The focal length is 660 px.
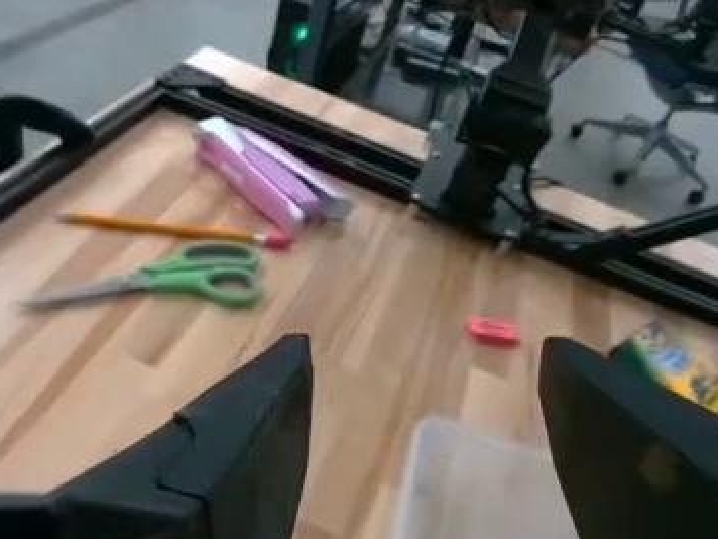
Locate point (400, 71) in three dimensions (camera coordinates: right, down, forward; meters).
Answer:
(0.172, -0.816, 2.673)

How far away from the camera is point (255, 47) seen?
3024 millimetres

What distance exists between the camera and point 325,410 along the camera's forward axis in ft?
1.62

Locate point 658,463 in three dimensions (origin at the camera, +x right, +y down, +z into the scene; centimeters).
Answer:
(3.2, 2.1, 6.9)

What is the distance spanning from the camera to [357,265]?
63.6 centimetres

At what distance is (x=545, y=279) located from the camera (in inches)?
27.53

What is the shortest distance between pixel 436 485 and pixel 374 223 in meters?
0.31

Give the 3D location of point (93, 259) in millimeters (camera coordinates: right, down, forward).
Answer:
(-220, -9, 550)

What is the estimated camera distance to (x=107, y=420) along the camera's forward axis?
443 mm

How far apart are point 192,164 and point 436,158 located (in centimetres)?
28.6

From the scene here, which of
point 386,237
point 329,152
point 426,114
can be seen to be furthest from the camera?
point 426,114

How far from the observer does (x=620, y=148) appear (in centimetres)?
320.2

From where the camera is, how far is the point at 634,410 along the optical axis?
7.5 cm

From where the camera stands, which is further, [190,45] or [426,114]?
[190,45]

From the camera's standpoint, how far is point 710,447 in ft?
0.22

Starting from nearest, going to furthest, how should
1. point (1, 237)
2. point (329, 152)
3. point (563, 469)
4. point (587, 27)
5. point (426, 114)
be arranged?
point (563, 469) → point (587, 27) → point (1, 237) → point (329, 152) → point (426, 114)

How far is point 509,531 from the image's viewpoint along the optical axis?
45.6cm

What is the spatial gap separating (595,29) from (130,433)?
0.42 m

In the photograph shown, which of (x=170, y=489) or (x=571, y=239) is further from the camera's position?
(x=571, y=239)

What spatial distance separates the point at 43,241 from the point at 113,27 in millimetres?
2605

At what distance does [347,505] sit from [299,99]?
55.5cm

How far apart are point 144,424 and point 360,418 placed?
155 millimetres

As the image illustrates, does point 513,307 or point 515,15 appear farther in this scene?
point 513,307
